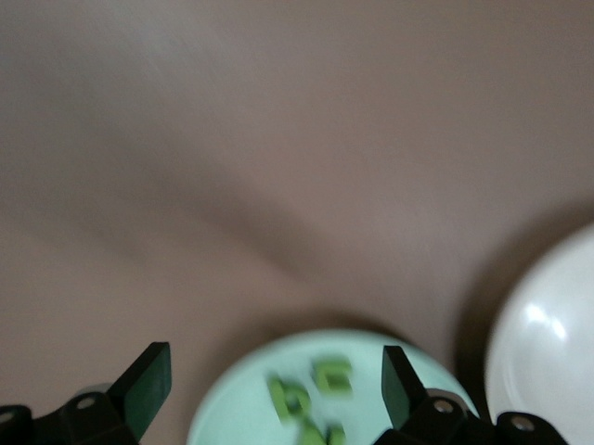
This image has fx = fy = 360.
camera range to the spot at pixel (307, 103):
0.221 meters
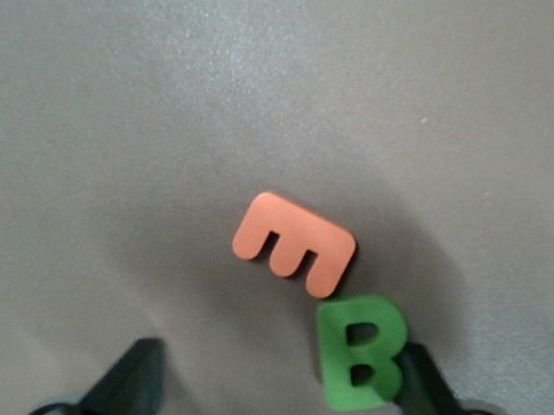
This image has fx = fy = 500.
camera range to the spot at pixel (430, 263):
0.146 meters
